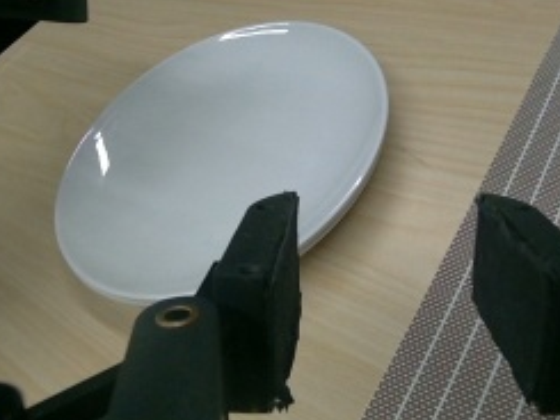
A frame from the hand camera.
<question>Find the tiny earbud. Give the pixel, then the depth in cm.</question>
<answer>not in frame</answer>
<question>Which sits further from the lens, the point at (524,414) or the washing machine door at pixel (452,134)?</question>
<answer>not in view</answer>
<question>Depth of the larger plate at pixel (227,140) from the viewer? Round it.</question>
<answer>about 31 cm</answer>
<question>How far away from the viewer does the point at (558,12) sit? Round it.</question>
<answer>about 28 cm</answer>
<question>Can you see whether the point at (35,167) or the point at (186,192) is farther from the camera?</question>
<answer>the point at (35,167)</answer>
